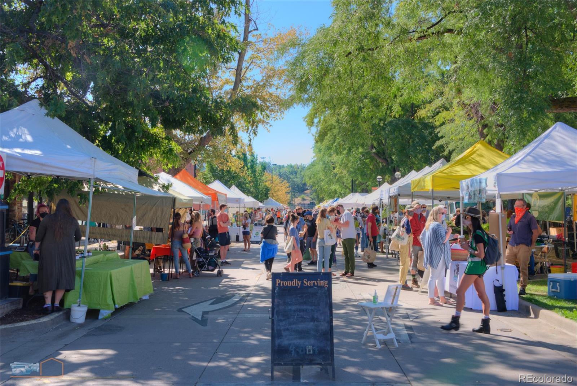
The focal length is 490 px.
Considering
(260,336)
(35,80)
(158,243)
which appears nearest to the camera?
(260,336)

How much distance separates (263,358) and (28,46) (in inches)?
338

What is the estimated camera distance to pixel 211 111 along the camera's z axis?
12219 mm

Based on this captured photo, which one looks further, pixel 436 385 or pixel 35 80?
pixel 35 80

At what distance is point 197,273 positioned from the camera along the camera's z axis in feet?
45.2

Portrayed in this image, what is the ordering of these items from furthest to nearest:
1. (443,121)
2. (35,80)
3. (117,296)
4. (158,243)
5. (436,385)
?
1. (443,121)
2. (158,243)
3. (35,80)
4. (117,296)
5. (436,385)

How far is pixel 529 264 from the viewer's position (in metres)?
13.1

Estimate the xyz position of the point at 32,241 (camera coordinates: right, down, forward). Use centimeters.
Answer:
(-479, 90, 922)

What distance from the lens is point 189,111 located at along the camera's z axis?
11.8 m

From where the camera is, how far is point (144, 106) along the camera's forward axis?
37.2ft

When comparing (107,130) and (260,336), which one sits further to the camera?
(107,130)

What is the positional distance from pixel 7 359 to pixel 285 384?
3.48 m

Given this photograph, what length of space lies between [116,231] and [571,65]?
45.2 ft

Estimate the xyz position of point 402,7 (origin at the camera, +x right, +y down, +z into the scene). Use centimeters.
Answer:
(329, -534, 1417)

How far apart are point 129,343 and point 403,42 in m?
11.5

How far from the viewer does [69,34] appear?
9508 mm

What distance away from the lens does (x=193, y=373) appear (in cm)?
540

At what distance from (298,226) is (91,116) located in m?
6.96

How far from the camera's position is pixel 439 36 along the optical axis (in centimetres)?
1450

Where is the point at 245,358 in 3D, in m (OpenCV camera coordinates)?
(-0.53, 2.00, 5.95)

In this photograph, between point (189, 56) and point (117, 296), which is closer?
point (117, 296)

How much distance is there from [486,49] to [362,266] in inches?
302

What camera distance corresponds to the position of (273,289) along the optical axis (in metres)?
5.37
